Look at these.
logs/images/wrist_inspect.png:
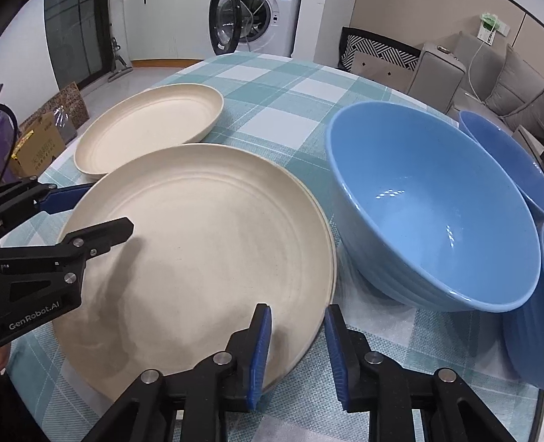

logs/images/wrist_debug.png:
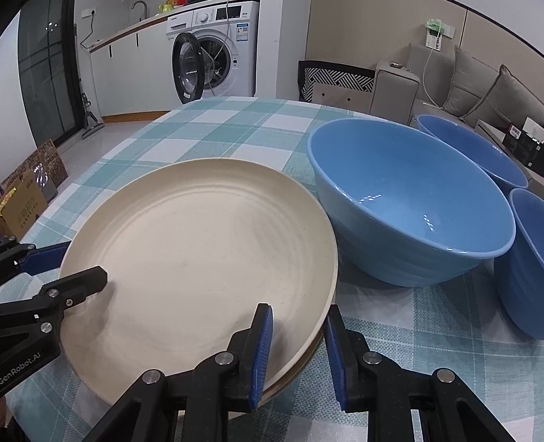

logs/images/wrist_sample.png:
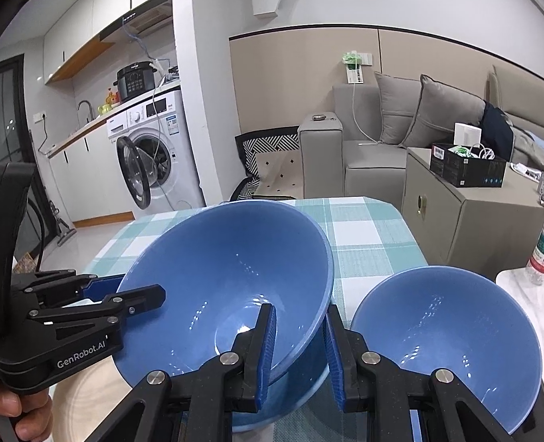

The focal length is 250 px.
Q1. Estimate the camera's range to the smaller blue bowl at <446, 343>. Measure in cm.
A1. 17.0 cm.

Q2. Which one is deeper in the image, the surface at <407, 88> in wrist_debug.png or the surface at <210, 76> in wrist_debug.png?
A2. The surface at <210, 76> in wrist_debug.png.

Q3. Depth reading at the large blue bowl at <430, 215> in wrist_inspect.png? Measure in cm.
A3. 18.4 cm.

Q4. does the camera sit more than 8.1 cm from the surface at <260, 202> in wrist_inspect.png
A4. Yes.

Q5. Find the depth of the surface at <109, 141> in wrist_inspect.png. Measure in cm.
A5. 26.1 cm.

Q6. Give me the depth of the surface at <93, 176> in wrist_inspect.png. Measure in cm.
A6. 19.1 cm.

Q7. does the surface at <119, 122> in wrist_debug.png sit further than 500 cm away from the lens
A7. No.

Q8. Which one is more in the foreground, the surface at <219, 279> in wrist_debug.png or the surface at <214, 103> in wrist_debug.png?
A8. The surface at <219, 279> in wrist_debug.png.

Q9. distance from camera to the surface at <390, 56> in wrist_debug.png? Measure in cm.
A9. 125.2 cm.

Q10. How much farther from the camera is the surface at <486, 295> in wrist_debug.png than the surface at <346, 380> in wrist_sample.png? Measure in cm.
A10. 9.8 cm.

